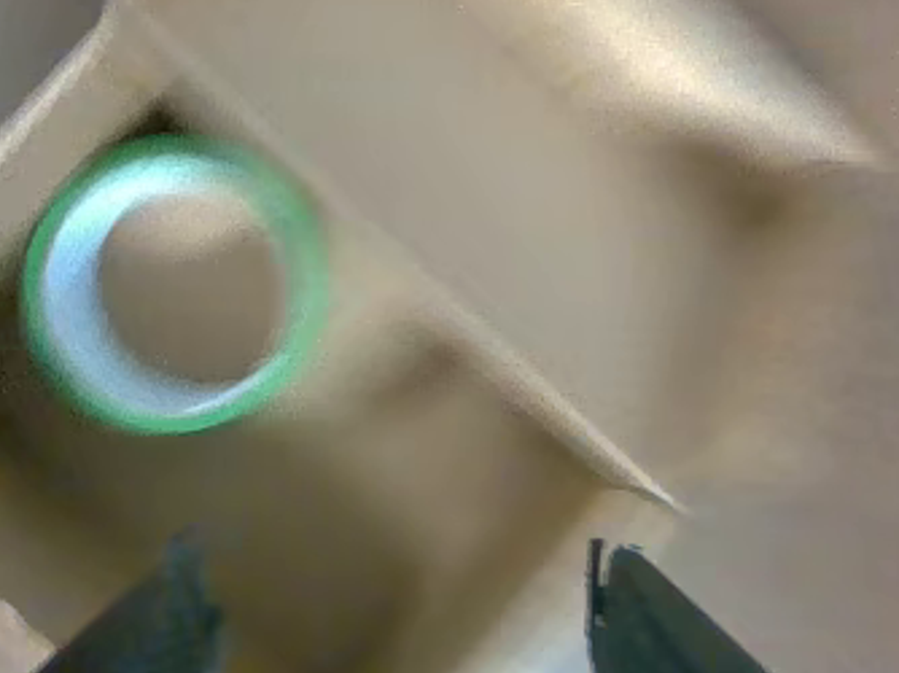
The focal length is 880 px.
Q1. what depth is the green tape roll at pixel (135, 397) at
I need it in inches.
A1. approx. 12 in

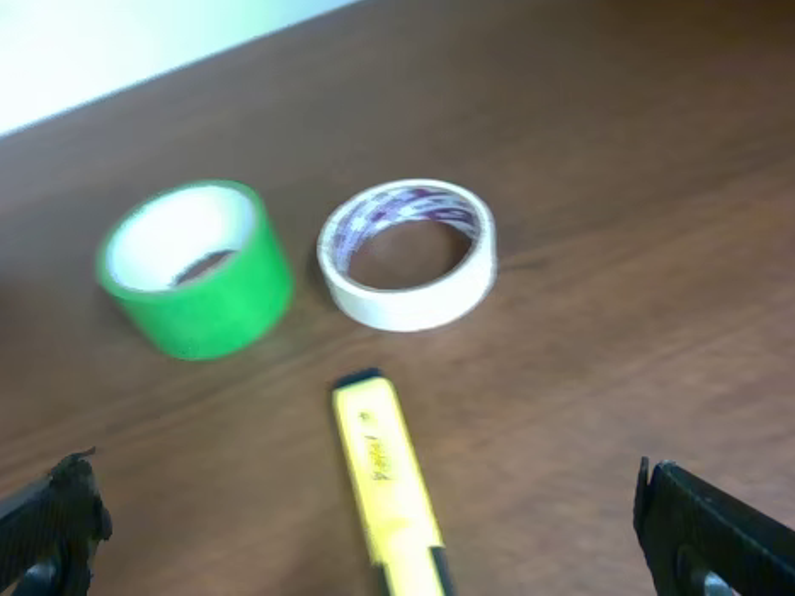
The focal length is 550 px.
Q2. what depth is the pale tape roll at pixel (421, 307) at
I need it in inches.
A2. approx. 10 in

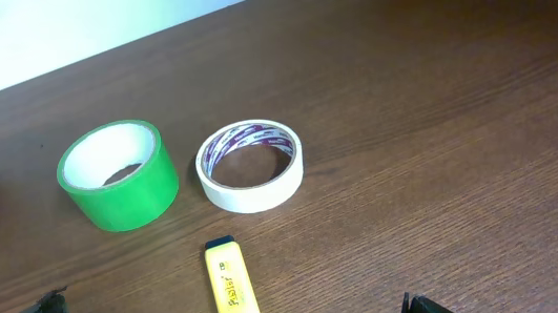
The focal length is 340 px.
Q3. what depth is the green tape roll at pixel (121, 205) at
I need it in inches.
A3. approx. 10 in

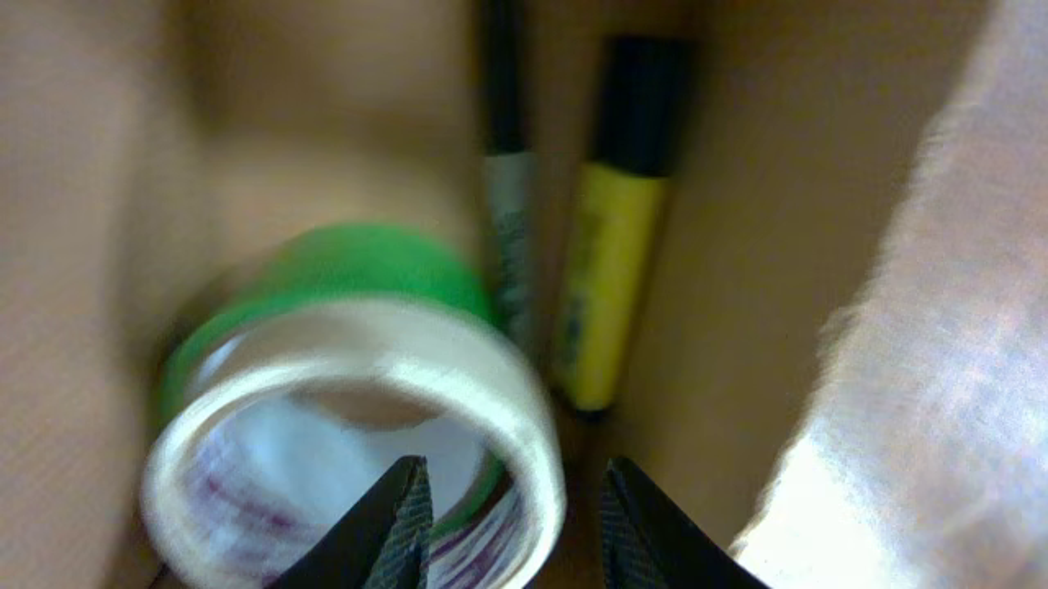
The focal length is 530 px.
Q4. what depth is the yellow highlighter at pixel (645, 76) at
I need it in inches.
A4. approx. 5 in

